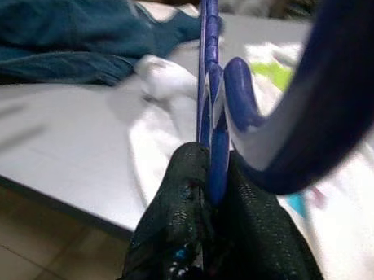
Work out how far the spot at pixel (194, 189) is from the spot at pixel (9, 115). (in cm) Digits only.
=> 37.1
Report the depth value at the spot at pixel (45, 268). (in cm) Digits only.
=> 94.8
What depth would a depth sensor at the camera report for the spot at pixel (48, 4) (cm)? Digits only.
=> 43.6
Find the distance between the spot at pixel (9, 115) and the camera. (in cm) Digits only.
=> 37.4
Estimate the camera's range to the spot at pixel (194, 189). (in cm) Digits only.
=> 6.9
